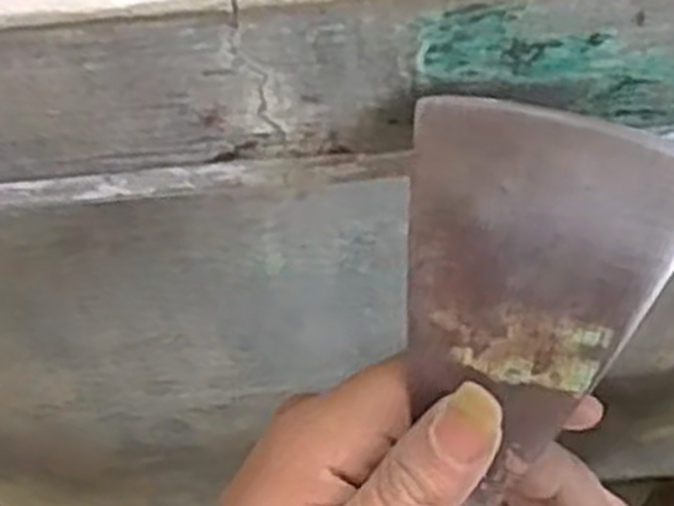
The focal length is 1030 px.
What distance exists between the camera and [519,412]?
0.845ft

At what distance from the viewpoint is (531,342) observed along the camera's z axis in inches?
9.77

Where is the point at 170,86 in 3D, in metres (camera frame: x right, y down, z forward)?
(-0.035, -0.035, 0.219)

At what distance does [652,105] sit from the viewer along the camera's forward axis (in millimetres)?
245

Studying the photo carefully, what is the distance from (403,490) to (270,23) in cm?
11.4

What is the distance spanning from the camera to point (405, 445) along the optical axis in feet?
0.83

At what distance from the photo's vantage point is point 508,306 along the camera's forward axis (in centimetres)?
24.4

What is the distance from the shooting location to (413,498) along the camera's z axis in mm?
244

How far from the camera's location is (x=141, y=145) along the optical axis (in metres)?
0.24

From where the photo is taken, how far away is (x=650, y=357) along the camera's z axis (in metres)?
0.61

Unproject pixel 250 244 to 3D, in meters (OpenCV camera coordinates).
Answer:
(-0.034, -0.003, 0.407)

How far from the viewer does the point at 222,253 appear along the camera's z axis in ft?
1.35

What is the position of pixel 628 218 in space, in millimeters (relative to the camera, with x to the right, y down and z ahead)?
(66, -8, 235)
